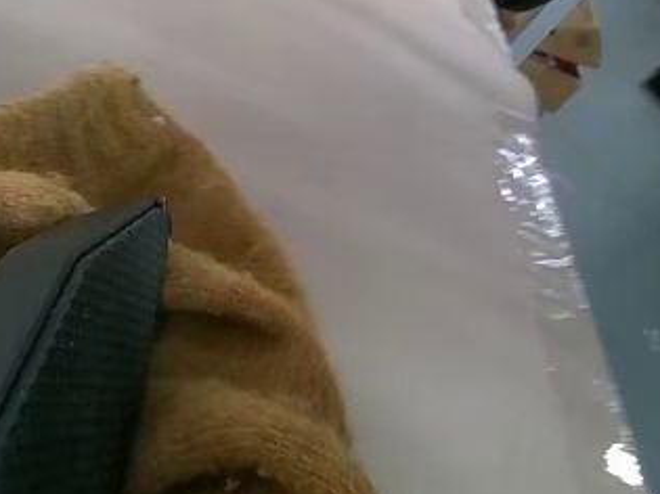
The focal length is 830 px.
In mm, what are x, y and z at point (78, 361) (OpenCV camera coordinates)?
(-21, 10, 72)

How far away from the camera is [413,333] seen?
0.499 feet

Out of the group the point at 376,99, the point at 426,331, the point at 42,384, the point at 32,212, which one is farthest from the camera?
the point at 376,99

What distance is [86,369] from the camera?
7.3cm

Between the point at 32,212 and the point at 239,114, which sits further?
the point at 239,114

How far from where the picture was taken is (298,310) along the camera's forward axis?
0.114m

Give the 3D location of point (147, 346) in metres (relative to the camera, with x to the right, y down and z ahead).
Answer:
(-0.019, 0.010, 0.090)

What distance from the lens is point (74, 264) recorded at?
7.4cm

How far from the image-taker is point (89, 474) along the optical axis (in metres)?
0.074

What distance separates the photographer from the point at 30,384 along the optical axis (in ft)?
0.209

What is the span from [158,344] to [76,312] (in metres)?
0.031

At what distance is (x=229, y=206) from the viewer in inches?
4.56

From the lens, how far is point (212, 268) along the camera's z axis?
107mm

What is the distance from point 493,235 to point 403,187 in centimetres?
2.6

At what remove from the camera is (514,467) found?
14.6cm

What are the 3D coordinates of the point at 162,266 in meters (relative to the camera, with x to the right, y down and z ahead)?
(-0.019, 0.002, 0.096)

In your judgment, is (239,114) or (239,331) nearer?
(239,331)

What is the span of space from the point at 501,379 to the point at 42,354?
0.361 ft

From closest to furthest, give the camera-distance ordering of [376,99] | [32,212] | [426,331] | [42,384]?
[42,384], [32,212], [426,331], [376,99]

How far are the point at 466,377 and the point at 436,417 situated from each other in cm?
1.5

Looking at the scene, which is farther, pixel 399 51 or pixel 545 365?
pixel 399 51

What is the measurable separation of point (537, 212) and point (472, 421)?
79 millimetres
